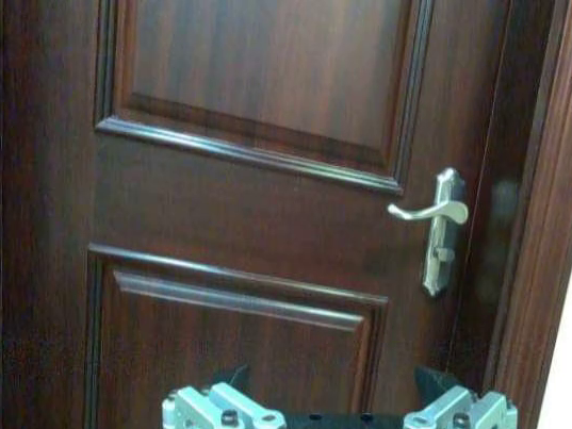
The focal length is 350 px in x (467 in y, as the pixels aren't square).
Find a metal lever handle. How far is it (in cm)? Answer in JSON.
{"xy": [454, 210], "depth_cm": 50.0}
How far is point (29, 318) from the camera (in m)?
0.521
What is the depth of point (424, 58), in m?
0.515
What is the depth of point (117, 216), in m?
0.510
